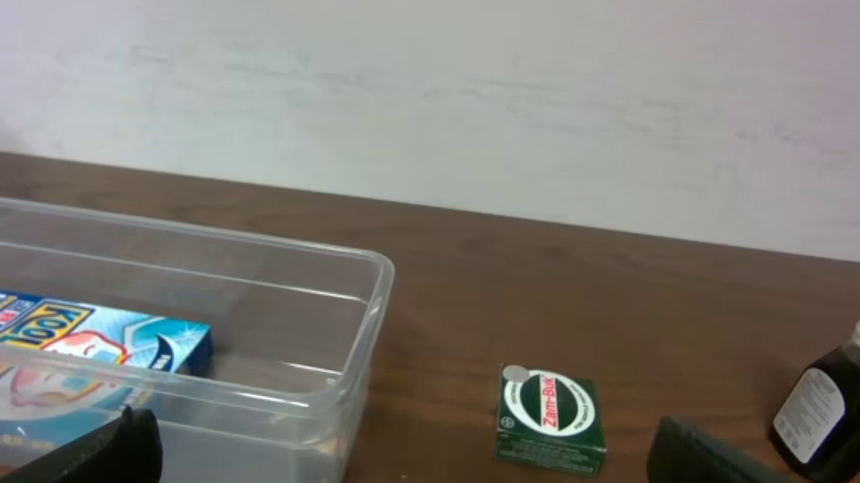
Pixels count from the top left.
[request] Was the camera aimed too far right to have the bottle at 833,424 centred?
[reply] no
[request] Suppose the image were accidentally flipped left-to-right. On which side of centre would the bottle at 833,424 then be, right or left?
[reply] left
